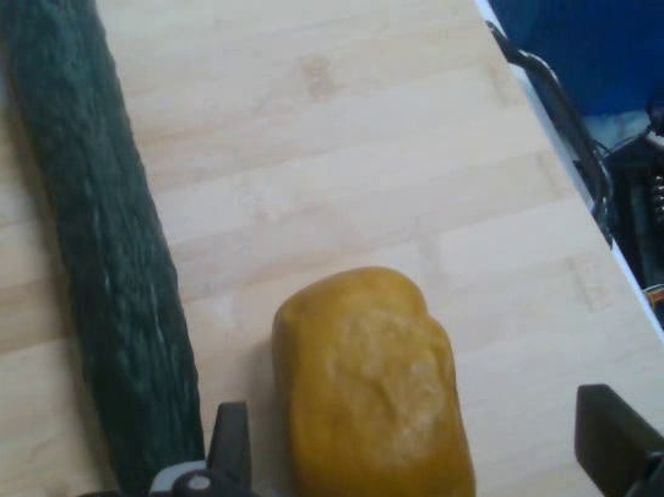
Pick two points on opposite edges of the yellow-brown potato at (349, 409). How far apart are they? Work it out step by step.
Real size ≈ 5.2 cm
Edges: (286, 420), (457, 391)
Size in the image = √((457 − 286)² + (420 − 391)²) = 173 px
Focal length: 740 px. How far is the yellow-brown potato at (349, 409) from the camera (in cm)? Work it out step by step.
Depth = focal length × real size ÷ size in the image = 740 × 5.2 ÷ 173 = 22.2 cm
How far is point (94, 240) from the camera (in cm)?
24.2
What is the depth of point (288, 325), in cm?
23.6
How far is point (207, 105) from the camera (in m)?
0.304
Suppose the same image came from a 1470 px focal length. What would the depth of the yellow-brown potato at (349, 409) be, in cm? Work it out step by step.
Depth = focal length × real size ÷ size in the image = 1470 × 5.2 ÷ 173 = 44.2 cm
